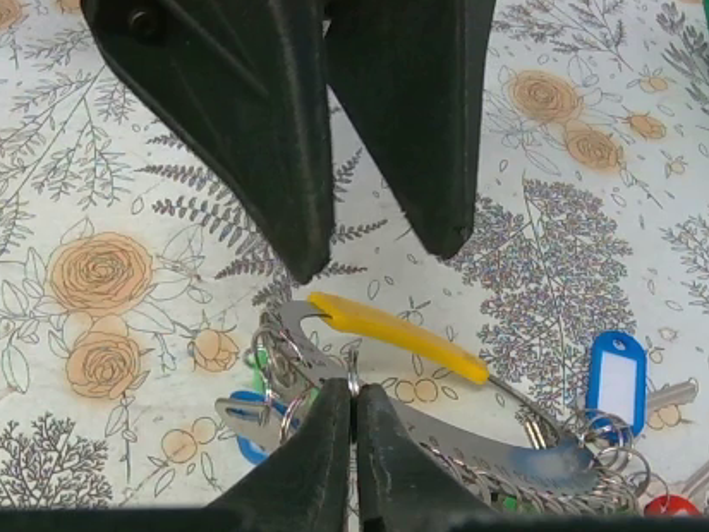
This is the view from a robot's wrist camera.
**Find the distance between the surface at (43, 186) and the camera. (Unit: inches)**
The camera is 11.2 in from the surface at (43, 186).

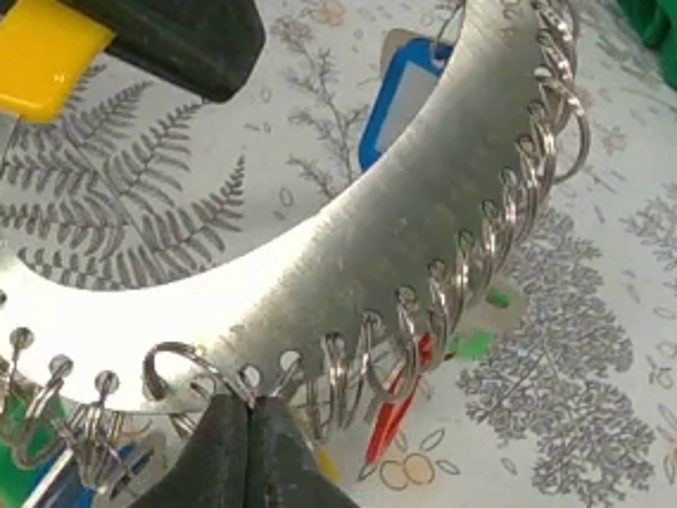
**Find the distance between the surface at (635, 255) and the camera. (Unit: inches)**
The camera is 13.6 in from the surface at (635, 255).

